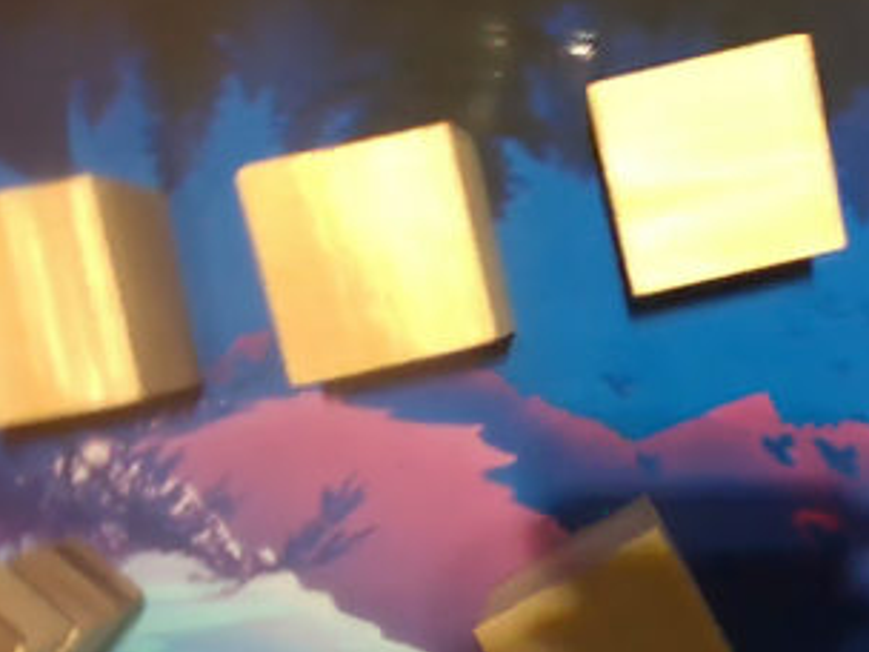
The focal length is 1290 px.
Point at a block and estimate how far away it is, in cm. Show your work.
Location: (713, 144)
Endpoints: (607, 190), (827, 141)
Size in the image = sqrt((827 - 607)**2 + (190 - 141)**2) = 225 px
True size ~ 6.2 cm
Distance = focal length * true size / size in the image = 1290 * 6.2 / 225 = 35.5 cm
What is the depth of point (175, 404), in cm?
41.3
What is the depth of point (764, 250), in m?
0.358
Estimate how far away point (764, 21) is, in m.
0.404
